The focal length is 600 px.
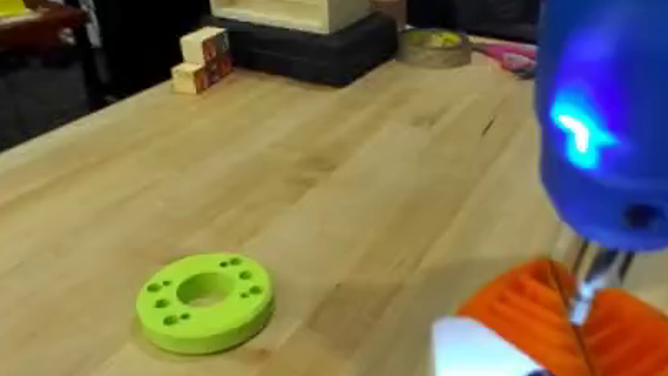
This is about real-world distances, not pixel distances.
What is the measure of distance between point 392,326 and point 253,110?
1.325 ft

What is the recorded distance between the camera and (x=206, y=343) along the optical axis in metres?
0.38

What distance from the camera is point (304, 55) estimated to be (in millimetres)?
793

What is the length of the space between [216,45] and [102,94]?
2079mm

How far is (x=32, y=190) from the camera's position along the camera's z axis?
0.58m

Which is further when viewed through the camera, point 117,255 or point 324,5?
point 324,5

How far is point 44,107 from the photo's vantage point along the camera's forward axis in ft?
9.80

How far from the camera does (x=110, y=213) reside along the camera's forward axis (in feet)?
1.78

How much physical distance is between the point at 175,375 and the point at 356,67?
53.3cm

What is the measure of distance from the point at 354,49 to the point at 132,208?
1.239ft

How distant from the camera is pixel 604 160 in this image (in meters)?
0.08

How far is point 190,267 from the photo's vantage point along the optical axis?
0.44m

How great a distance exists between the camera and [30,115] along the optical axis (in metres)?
2.91

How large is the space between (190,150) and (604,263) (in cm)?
55.9

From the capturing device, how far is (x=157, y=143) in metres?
0.67

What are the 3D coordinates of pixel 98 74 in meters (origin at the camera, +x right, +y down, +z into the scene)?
(-0.999, -0.482, 2.785)

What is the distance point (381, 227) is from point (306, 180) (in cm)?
10.8

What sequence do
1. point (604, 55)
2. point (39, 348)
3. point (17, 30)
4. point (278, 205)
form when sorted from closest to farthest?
point (604, 55), point (39, 348), point (278, 205), point (17, 30)

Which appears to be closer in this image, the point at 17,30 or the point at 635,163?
the point at 635,163

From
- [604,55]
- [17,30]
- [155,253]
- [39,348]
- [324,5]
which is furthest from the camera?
[17,30]

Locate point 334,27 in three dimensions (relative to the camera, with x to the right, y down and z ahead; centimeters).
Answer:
(0.3, -20.2, 78.8)

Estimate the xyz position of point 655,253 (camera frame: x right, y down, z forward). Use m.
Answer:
(0.261, 0.053, 0.464)

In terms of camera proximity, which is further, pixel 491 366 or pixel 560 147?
pixel 491 366
